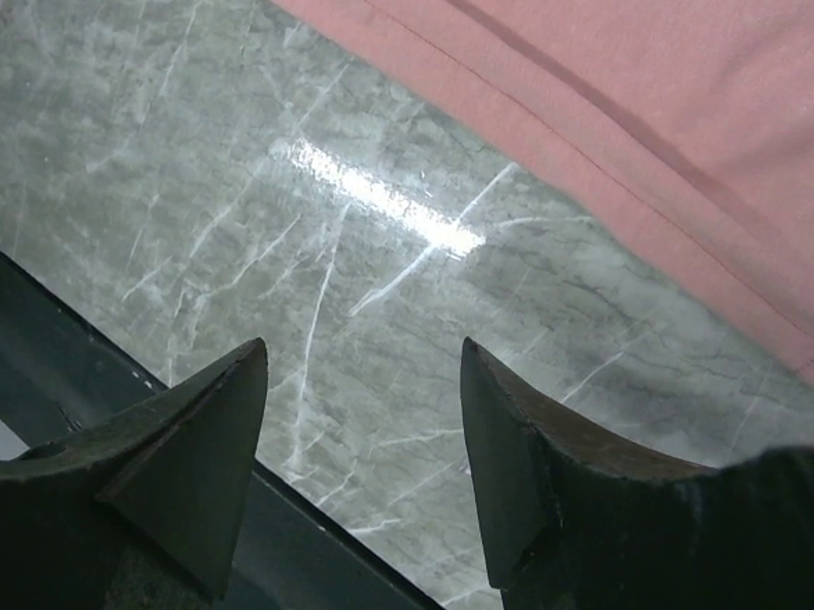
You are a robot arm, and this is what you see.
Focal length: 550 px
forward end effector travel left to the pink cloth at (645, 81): 8.0 cm
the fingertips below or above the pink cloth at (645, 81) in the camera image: below
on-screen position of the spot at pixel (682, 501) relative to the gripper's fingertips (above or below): below
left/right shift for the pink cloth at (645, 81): right 8.9 cm
